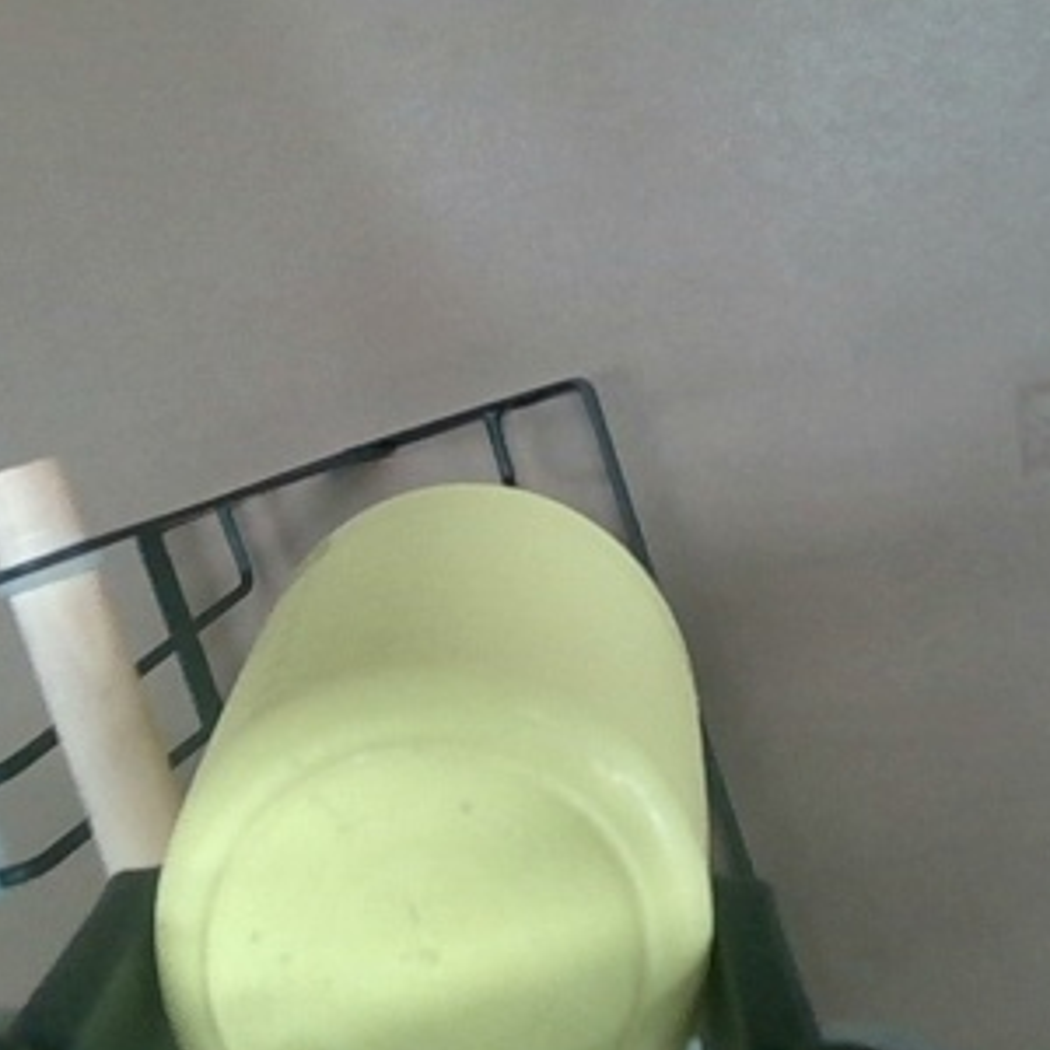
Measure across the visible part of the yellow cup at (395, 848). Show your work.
Physical size: about 5.4 cm
Edges: (169, 848), (708, 848)
Size in the image = 708 - 169 = 539 px
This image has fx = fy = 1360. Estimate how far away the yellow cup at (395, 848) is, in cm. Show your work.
Depth = focal length * physical size / size in the image = 1360 * 5.4 / 539 = 13.6 cm
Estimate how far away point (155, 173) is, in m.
0.369
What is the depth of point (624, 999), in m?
0.132
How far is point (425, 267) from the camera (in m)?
0.360
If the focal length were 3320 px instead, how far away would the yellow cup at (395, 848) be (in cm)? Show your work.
Depth = focal length * physical size / size in the image = 3320 * 5.4 / 539 = 33.3 cm
